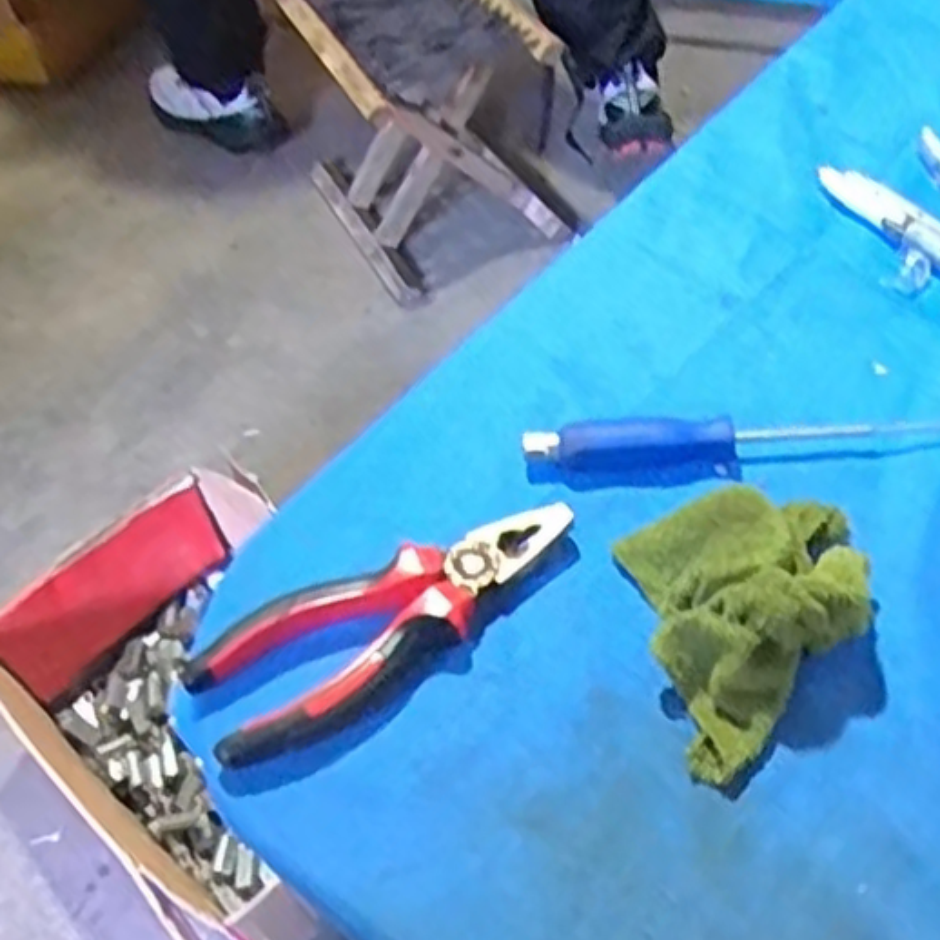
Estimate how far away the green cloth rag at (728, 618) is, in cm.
40.4
